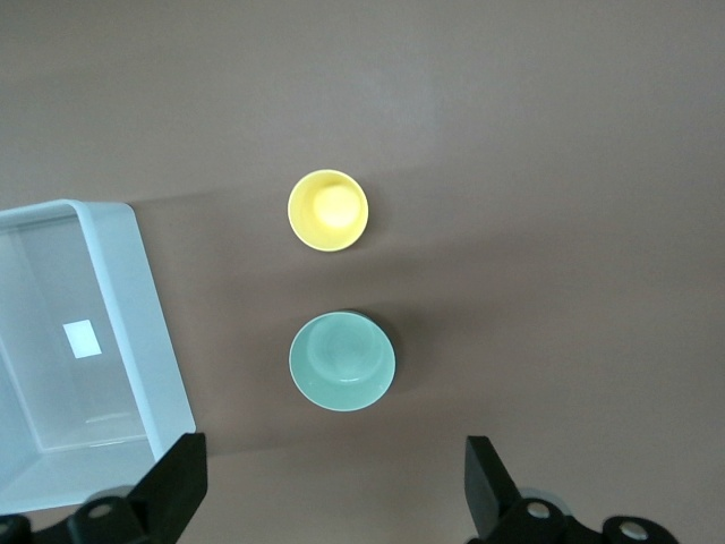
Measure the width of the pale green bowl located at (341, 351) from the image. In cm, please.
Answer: 12.0 cm
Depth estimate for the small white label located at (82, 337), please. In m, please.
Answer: 0.543 m
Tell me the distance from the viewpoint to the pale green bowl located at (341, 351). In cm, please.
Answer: 53.7 cm
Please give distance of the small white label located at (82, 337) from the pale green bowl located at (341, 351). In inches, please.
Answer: 12.8 in
